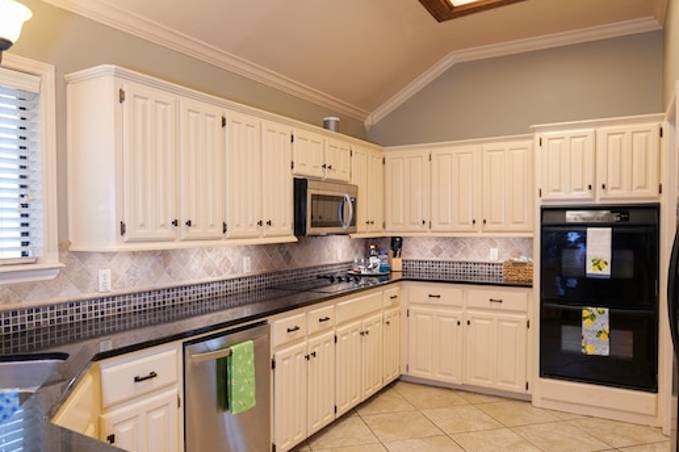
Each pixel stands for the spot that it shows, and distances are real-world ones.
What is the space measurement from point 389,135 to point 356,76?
0.95 m

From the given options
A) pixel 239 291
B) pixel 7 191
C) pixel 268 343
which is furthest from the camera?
pixel 239 291

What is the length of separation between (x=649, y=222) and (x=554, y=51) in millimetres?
1811

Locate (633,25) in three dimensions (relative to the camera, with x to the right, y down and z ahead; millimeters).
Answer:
(2466, -1679, 4173)

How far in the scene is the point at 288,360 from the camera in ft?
9.91

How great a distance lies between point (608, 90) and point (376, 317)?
284 cm

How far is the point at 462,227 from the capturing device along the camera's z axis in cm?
459

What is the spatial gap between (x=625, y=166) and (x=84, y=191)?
12.3ft

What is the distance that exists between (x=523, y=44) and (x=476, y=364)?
2.95m

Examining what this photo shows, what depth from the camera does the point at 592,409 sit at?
12.6ft

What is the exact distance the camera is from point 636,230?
3699 millimetres

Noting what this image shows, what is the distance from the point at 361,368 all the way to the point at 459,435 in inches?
33.8

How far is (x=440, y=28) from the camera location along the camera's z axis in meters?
4.29

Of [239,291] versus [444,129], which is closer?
[239,291]

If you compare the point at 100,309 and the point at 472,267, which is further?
the point at 472,267

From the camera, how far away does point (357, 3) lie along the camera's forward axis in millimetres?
3531

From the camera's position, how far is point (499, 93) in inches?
186

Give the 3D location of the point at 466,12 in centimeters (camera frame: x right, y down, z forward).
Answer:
(102, -172, 397)

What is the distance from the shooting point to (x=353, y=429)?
140 inches

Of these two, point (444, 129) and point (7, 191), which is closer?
point (7, 191)

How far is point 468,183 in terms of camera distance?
15.0ft

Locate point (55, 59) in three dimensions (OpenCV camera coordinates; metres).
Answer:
(-1.44, -0.84, 2.46)

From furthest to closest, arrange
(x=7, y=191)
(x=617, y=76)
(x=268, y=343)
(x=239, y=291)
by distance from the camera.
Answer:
(x=617, y=76) > (x=239, y=291) > (x=268, y=343) > (x=7, y=191)
